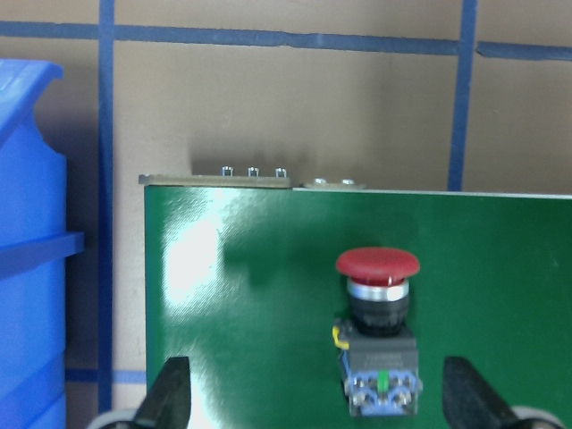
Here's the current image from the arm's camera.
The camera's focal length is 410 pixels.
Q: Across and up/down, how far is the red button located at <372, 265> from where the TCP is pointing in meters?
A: right: 0.03 and up: 0.03
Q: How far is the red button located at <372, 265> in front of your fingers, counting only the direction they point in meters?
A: 0.06
